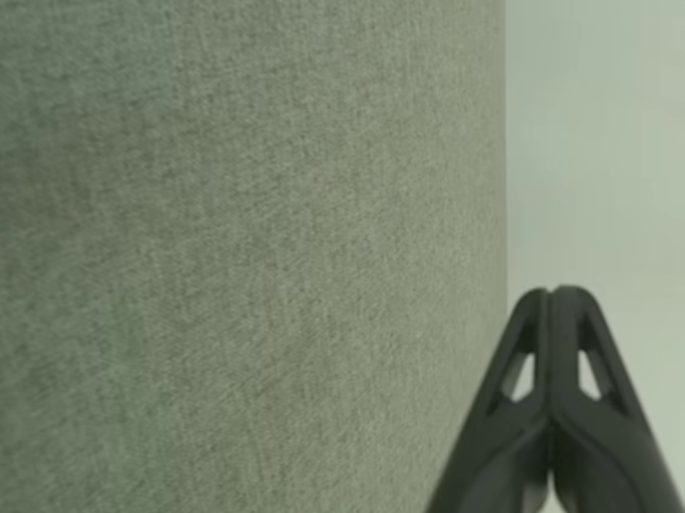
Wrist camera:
### The point at x=157, y=10 or the point at x=182, y=430: which one is nearer the camera?
The point at x=157, y=10

### Depth to the point at x=16, y=484, please. Roughly is fine. Write numbers in words.
Thirteen centimetres

### Is the point at x=75, y=141 less than 25 centimetres from the camera?
Yes

### What's the camera's distance to the point at x=103, y=299? Roughly is fine. Write numbers in words.
Fourteen centimetres

### What is the depth value of the point at x=80, y=346? Roughly is fine. Write numbers in words.
Thirteen centimetres

### So how far away from us is the point at x=101, y=111 in this picture? Roughly is fine. Write numbers in words.
Thirteen centimetres

